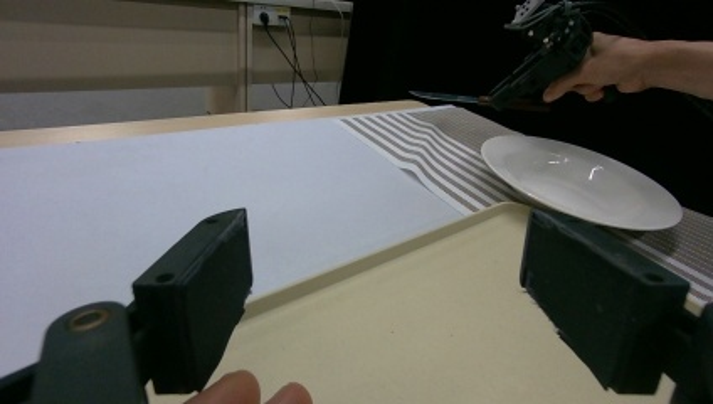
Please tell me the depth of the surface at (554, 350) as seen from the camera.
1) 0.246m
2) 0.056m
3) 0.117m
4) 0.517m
1) 0.246m
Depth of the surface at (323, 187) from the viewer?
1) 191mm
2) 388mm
2) 388mm
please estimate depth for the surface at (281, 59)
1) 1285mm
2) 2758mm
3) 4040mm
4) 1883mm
4) 1883mm
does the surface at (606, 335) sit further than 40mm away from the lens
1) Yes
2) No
1) Yes
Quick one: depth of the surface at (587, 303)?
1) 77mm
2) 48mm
1) 77mm
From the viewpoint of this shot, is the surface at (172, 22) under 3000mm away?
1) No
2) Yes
2) Yes
